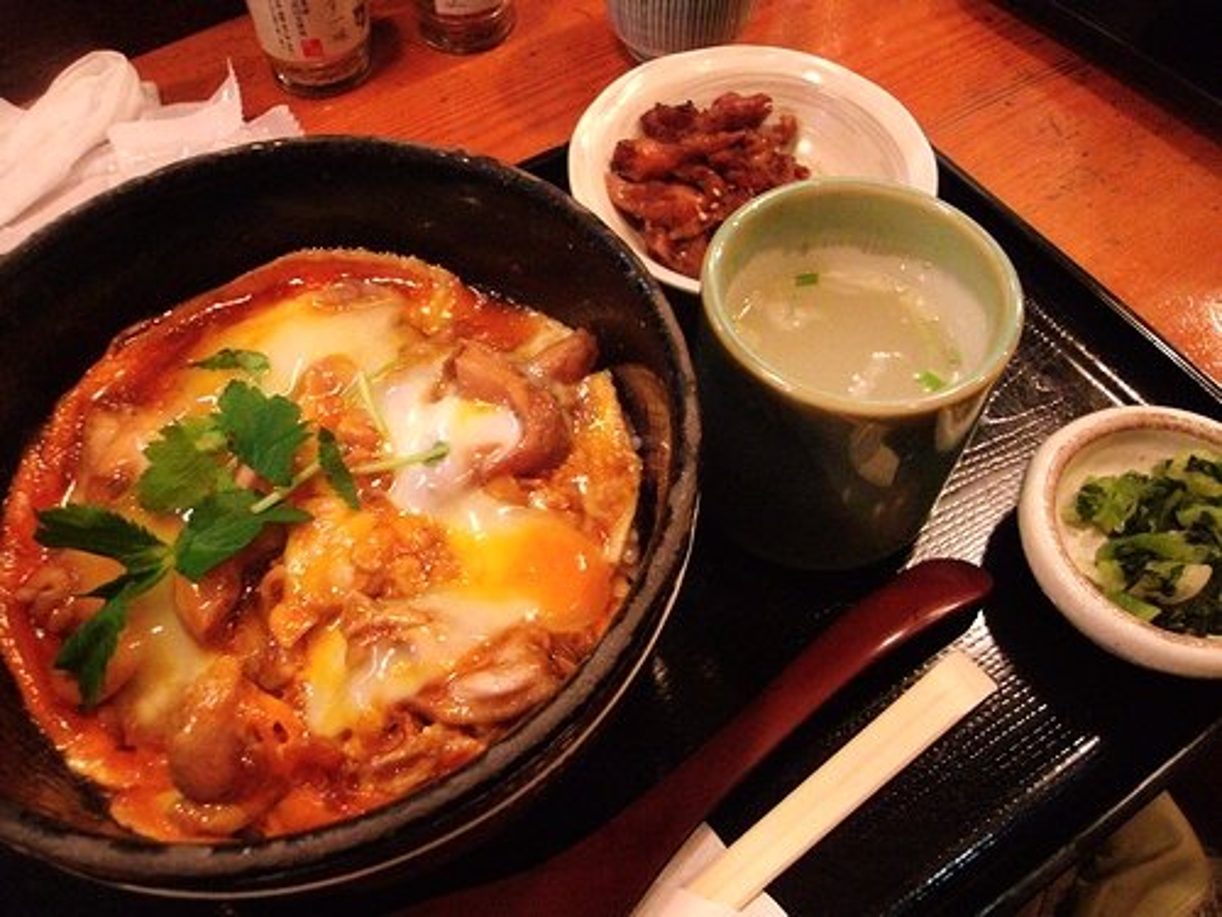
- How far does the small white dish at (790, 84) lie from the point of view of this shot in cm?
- 52.9 centimetres
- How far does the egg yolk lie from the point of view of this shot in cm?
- 34.9 centimetres
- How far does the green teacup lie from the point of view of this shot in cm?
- 40.2 centimetres
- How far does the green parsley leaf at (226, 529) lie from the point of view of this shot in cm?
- 33.8 centimetres
